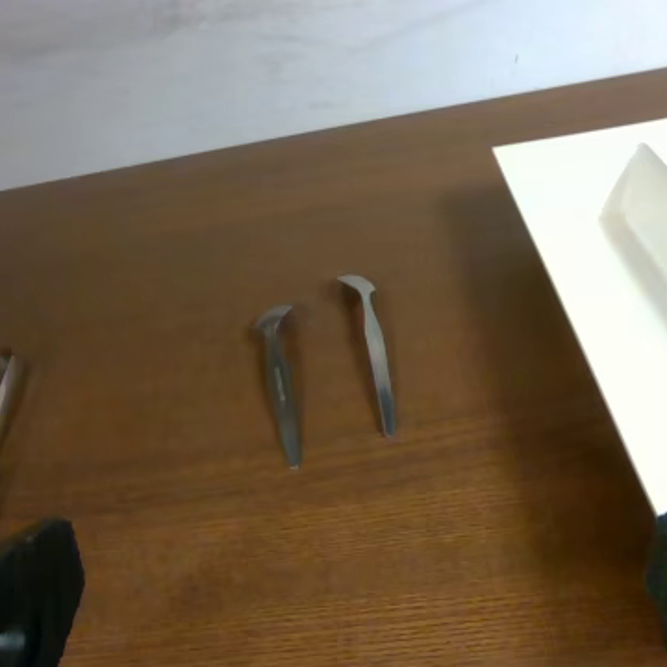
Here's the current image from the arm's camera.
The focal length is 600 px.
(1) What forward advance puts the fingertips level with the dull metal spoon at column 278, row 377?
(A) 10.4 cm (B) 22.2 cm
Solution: B
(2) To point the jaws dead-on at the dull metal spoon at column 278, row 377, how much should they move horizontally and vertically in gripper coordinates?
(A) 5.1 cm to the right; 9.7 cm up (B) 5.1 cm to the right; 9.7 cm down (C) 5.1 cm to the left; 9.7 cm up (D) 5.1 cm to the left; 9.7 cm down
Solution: D
